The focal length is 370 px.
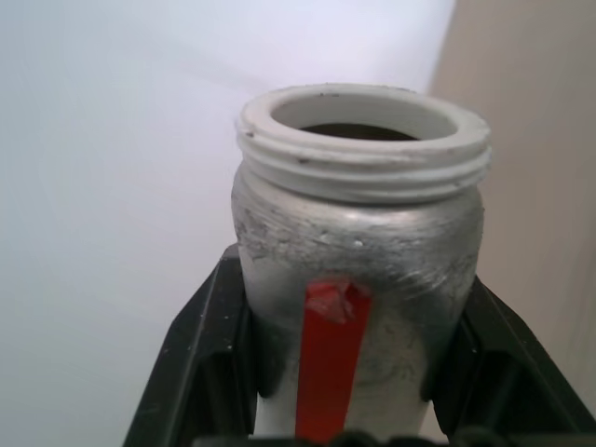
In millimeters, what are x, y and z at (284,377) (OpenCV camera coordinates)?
(-3, 29, 69)

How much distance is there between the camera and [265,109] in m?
0.06

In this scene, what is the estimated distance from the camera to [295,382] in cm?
6.8

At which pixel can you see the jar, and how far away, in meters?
(358, 271), 0.054 meters

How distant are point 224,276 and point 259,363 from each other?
0.02m

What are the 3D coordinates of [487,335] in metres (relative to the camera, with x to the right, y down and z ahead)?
(0.033, 0.019, 0.063)

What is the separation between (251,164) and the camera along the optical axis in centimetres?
5.8

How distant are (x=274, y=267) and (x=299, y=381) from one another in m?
0.02

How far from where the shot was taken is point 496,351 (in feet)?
0.20

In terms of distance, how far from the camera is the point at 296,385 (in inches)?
2.69

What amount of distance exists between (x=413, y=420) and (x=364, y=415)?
1.3cm

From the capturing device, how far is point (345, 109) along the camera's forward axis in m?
0.07

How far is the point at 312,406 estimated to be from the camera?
0.218ft

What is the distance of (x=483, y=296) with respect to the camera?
0.235ft

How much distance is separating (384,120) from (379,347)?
4.1 cm
